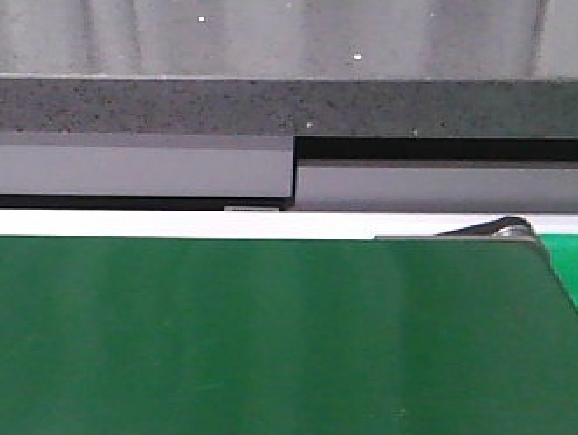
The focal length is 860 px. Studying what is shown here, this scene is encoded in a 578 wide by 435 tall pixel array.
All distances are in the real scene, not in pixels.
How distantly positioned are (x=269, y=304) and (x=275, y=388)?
2.28 inches

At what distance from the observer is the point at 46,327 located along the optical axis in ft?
1.089

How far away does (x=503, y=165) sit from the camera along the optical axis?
60.7 cm

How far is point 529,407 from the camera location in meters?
0.297

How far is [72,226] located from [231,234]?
0.357 feet

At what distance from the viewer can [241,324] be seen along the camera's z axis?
13.41 inches

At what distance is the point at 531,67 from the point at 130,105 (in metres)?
0.263

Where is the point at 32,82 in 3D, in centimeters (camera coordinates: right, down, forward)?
(-16.6, -8.7, 55.2)

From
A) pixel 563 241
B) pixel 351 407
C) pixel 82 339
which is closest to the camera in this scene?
pixel 351 407

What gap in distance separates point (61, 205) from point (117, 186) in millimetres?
44

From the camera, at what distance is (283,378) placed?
1.012ft

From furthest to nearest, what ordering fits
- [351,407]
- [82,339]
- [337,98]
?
1. [337,98]
2. [82,339]
3. [351,407]

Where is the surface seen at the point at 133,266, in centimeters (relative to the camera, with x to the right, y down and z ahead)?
(-7.0, 2.2, 38.0)

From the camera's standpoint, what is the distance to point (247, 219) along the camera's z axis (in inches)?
23.50

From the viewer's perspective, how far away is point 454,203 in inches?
24.33

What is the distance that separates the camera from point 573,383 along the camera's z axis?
313 mm

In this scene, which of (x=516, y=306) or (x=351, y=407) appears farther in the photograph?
(x=516, y=306)

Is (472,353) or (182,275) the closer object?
(472,353)

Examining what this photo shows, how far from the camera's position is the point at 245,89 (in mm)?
561

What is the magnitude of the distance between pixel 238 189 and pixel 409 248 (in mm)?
225

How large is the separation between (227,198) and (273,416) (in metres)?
0.334

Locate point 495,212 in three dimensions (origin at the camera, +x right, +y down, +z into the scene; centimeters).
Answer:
(14.3, -0.3, 62.1)
